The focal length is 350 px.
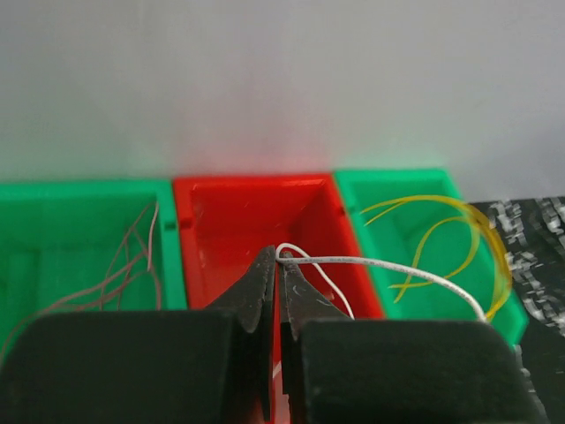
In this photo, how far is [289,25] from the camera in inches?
6.01

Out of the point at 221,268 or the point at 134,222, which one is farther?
the point at 221,268

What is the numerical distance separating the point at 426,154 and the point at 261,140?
5.96 inches

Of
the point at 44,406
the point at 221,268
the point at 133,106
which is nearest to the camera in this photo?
the point at 44,406

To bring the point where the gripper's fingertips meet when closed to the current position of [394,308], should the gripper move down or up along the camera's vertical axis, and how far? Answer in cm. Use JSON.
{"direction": "down", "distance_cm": 4.2}

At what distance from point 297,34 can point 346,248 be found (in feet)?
0.471

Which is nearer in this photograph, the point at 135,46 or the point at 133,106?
the point at 135,46

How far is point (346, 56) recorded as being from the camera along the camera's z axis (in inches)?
6.94

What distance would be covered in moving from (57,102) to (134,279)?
0.140 m

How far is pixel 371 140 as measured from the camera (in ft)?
0.822

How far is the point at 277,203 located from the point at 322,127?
0.076 meters

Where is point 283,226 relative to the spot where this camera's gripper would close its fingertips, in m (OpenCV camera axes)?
(0.002, -0.009, 0.161)

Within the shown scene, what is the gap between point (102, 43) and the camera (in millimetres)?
140

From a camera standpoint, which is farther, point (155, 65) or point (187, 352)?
point (155, 65)

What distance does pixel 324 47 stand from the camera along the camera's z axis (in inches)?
6.61

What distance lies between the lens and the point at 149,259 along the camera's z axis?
22.1 centimetres

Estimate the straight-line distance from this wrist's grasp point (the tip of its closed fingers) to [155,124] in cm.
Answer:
10.3

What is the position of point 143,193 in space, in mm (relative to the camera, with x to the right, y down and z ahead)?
(-89, -14, 217)

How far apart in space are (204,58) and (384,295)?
0.178m

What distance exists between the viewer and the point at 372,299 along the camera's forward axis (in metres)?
0.227

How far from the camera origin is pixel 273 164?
24.6cm

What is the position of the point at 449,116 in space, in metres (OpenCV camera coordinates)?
(0.120, -0.072, 0.247)

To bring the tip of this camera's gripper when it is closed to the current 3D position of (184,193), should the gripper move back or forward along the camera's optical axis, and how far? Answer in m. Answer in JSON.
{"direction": "forward", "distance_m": 0.073}

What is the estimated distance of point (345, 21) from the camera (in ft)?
0.518

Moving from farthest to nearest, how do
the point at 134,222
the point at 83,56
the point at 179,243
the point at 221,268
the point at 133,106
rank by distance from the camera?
the point at 221,268, the point at 134,222, the point at 179,243, the point at 133,106, the point at 83,56

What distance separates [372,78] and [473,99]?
3.57 inches

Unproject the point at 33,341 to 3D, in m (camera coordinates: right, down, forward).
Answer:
(-0.023, 0.012, 0.032)
